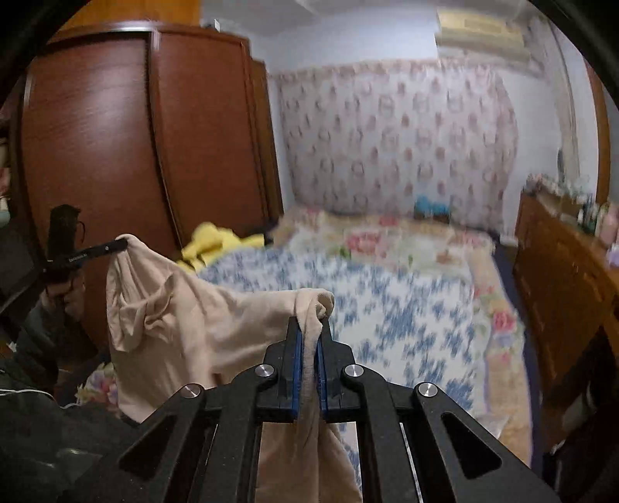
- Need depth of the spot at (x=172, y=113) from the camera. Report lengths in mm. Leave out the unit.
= 860
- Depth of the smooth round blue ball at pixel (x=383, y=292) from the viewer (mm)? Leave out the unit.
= not in this picture
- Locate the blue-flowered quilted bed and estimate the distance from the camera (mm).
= (x=406, y=302), 365 millimetres
